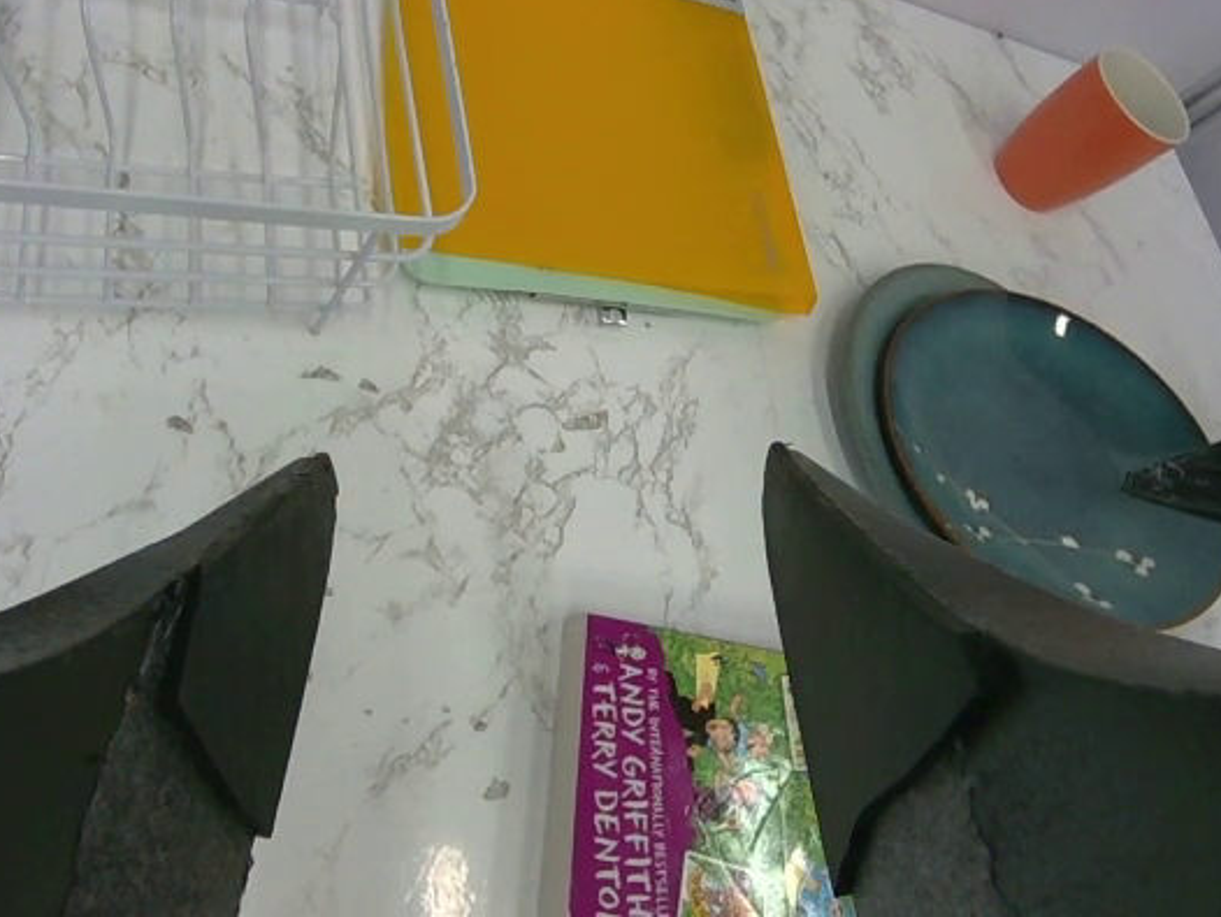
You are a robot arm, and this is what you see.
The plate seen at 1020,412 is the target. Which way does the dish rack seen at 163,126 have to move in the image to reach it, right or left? Right.
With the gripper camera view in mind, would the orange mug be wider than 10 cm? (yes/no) No.
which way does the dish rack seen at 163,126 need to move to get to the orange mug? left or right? Right.
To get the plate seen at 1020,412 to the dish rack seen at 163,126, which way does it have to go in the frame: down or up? Up.
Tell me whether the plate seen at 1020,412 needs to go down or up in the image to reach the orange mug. Up.
